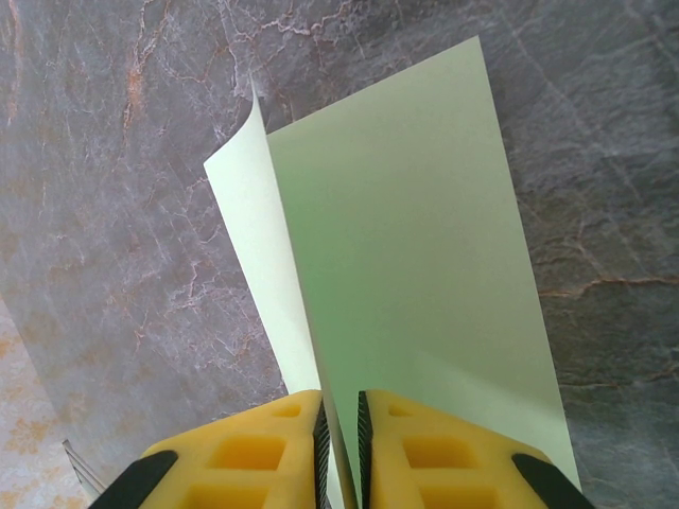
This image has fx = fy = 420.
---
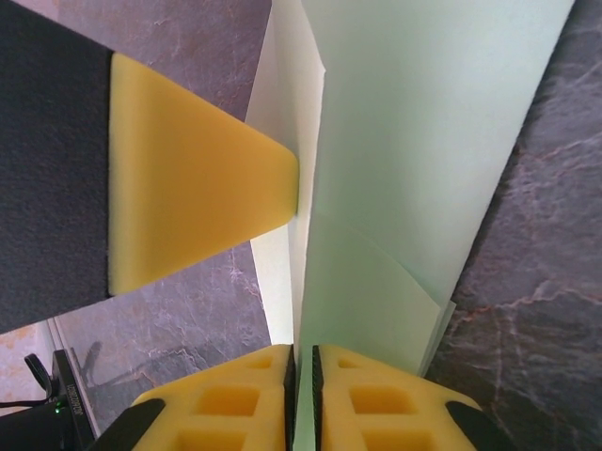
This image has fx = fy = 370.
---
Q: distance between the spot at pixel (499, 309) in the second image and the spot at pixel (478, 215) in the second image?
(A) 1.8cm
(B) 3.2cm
A

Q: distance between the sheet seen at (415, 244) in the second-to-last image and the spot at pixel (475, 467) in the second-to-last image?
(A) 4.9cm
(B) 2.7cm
A

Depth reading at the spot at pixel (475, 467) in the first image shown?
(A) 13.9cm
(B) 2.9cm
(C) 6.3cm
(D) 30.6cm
C

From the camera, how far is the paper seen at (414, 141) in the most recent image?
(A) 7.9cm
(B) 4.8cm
A

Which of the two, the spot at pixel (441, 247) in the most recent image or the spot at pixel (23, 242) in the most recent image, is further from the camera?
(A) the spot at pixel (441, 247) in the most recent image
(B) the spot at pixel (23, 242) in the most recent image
A

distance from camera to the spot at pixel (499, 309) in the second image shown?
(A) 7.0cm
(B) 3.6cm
A

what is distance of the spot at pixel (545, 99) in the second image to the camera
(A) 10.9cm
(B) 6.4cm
B

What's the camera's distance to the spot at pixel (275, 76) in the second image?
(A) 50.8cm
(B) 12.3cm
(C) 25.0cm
B

